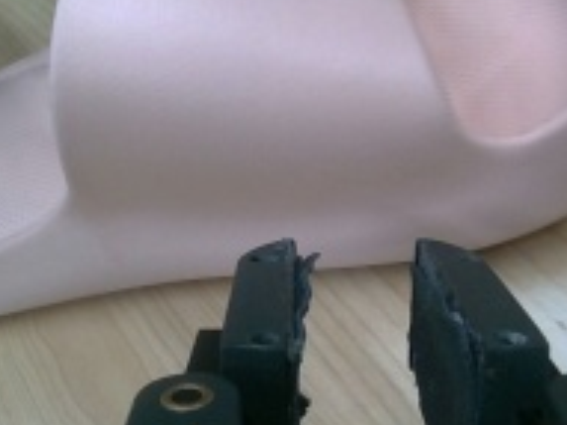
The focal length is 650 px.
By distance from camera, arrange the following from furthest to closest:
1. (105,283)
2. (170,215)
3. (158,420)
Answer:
(105,283) → (170,215) → (158,420)

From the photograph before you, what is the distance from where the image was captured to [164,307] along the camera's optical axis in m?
0.190

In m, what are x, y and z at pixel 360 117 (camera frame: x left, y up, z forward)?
(-0.017, 0.021, 0.144)

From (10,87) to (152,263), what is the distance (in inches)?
3.75

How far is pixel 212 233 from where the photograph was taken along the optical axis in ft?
0.562

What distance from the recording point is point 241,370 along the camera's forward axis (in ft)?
0.248

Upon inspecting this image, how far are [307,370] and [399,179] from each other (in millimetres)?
54

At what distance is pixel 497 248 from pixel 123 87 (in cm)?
9.8

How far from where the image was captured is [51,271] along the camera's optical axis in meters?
0.189

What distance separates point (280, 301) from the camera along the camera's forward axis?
3.40 inches

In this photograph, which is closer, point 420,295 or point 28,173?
point 420,295

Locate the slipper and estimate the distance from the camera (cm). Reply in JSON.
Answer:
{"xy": [271, 69], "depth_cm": 14.5}

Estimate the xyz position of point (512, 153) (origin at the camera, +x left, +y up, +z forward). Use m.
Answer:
(-0.051, 0.013, 0.144)

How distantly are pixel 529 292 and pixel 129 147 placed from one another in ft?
0.334

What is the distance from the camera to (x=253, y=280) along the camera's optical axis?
0.093m

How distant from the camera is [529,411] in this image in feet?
0.238

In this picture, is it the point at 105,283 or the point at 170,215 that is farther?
the point at 105,283

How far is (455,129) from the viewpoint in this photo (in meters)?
0.141
